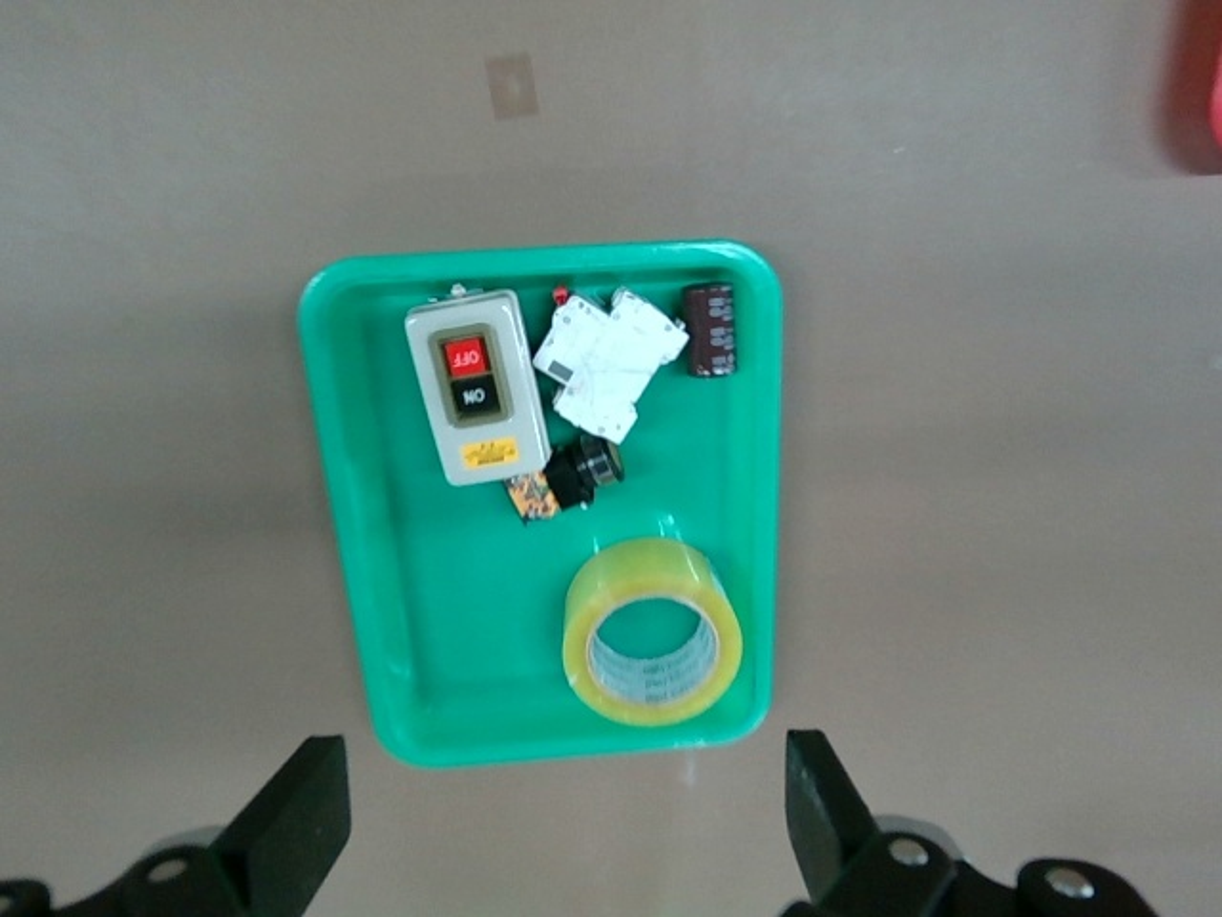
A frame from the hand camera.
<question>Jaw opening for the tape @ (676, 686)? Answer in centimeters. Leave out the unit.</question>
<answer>10.8</answer>
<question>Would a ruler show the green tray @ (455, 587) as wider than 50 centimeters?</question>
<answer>No.</answer>
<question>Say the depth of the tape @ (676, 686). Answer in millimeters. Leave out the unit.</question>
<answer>479</answer>
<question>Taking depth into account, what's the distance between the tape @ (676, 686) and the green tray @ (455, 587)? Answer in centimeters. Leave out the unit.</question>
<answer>15.8</answer>
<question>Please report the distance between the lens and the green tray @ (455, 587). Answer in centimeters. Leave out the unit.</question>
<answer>48.4</answer>
